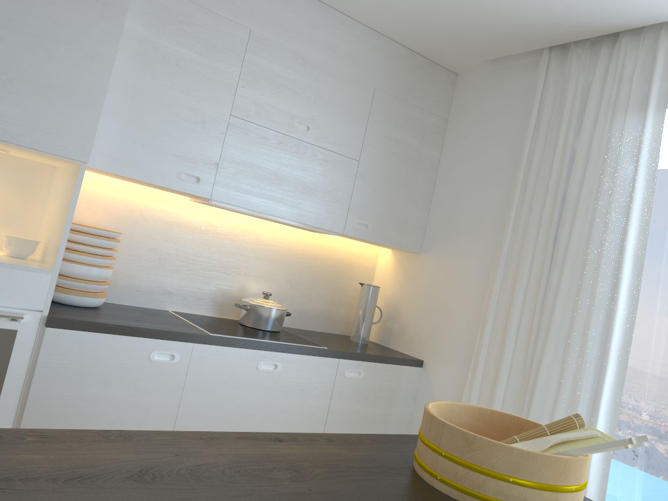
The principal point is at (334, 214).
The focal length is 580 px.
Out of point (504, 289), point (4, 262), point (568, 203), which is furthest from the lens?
point (504, 289)

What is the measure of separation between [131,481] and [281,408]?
190 centimetres

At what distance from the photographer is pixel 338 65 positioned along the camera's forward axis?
311 centimetres

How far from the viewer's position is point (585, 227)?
260 centimetres

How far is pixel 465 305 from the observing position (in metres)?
3.15

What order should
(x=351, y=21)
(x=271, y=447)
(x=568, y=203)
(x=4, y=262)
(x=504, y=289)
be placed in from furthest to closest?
1. (x=351, y=21)
2. (x=504, y=289)
3. (x=568, y=203)
4. (x=4, y=262)
5. (x=271, y=447)

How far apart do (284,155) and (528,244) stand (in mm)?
1294

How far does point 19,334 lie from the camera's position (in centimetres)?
214

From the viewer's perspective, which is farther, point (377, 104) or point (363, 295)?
point (363, 295)

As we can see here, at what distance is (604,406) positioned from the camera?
236 cm

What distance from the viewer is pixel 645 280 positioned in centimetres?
251

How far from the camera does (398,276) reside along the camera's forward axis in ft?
11.9

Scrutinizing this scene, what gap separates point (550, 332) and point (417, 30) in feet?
5.56

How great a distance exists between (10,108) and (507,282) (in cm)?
230

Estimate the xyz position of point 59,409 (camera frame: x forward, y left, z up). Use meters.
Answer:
(2.22, 1.05, -0.75)

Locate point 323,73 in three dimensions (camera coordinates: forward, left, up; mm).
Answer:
(3060, 54, 746)

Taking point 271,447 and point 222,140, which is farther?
point 222,140

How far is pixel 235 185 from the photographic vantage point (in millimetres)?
2806

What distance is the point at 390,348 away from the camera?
3.53 m

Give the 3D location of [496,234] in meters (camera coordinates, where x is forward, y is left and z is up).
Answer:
(3.09, -0.87, -0.11)

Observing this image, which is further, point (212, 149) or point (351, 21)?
point (351, 21)

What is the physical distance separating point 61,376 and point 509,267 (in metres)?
2.08

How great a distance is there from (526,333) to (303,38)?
6.01ft
